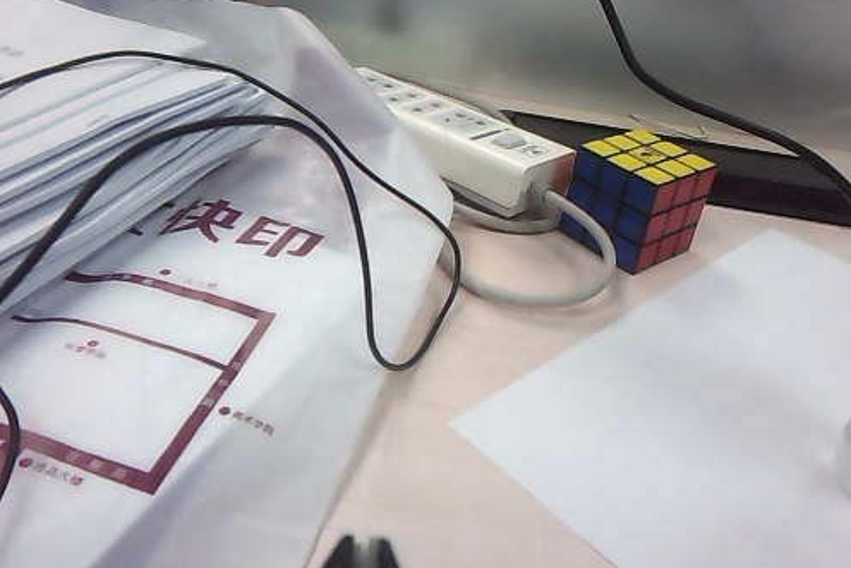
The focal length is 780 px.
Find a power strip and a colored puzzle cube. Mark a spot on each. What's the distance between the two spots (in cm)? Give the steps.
Power strip: pixel (491, 160), depth ≈ 45.6 cm
Colored puzzle cube: pixel (644, 186), depth ≈ 42.1 cm
Difference across the image ≈ 8.2 cm
Depth difference = 45.6 − 42.1 = 3.5 cm
Straight-line distance = √(difference across the image² + depth difference²) = √(8.2² + 3.5²) = 8.9 cm
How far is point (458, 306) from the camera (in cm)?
39.7
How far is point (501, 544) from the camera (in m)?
0.276
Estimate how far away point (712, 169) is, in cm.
44.4
